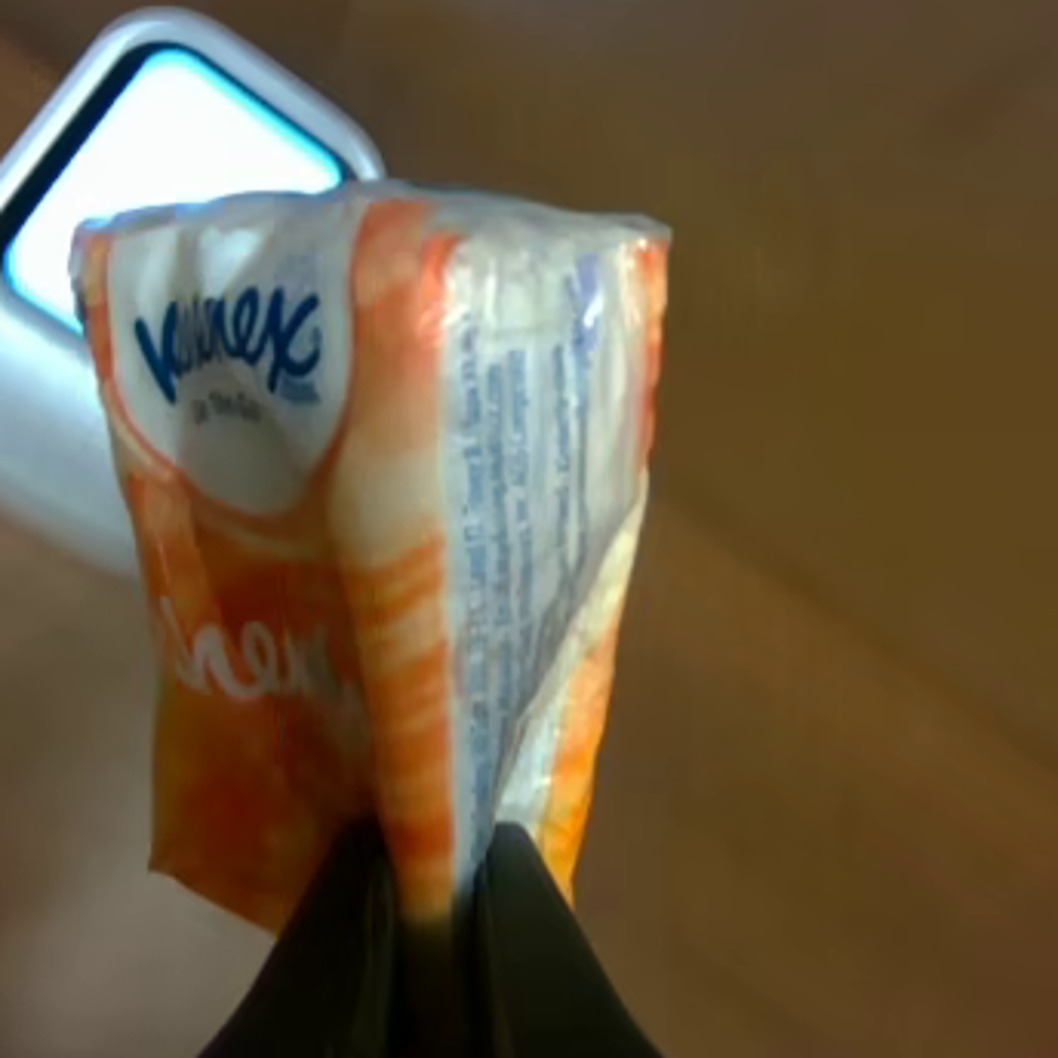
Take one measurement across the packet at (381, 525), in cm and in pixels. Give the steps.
Real size: about 5.6 cm
Opposite edges: (367, 186), (398, 899)
Size in the image = sqrt((398 - 367)^2 + (899 - 186)^2) = 714 px
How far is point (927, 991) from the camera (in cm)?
38.0
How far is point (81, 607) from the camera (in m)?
0.29
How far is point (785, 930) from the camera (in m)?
0.36
